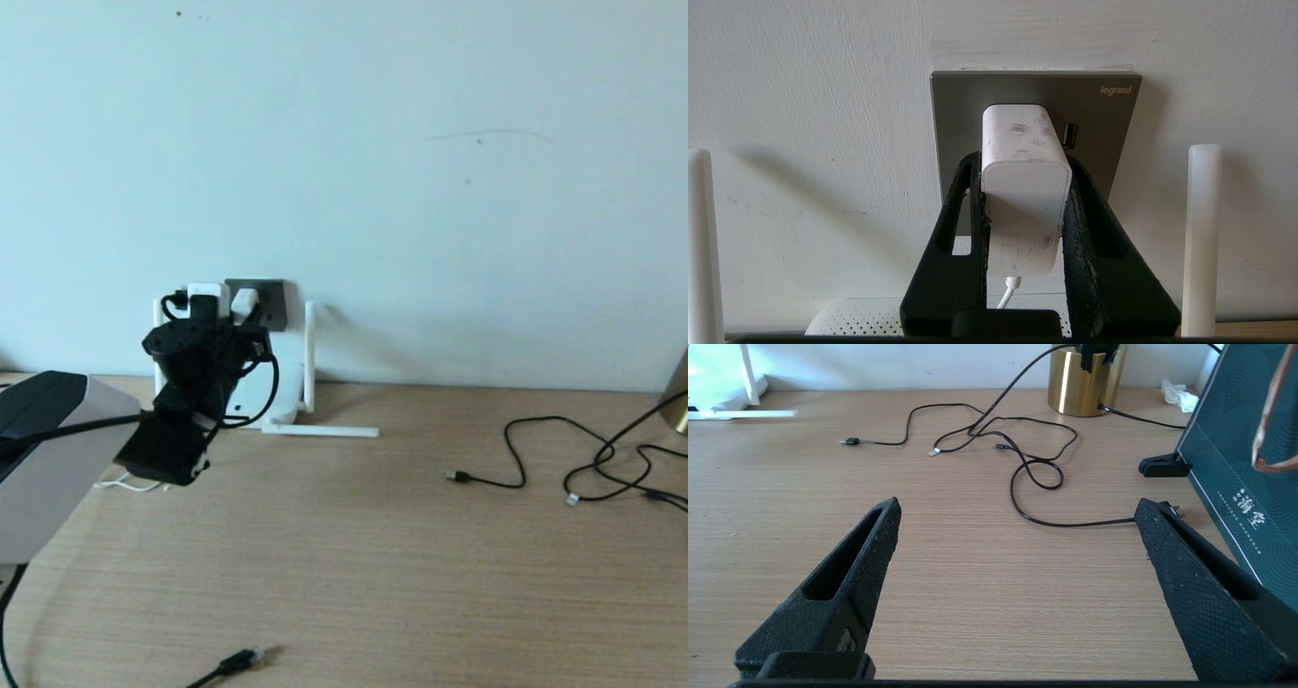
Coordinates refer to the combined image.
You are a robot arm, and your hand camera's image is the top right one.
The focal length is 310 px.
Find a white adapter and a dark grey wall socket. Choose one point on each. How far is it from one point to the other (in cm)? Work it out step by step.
White adapter: pixel (1023, 190), depth ~ 10.4 cm
Dark grey wall socket: pixel (1107, 119), depth ~ 14.0 cm
Offset across the image ~ 5.1 cm
Depth offset = 14.0 - 10.4 = 3.6 cm
Total distance = sqrt(offset across the image**2 + depth offset**2) = sqrt(5.1**2 + 3.6**2) = 6.2 cm
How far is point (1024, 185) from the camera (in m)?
0.10
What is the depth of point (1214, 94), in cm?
14.7
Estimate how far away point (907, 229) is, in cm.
17.9
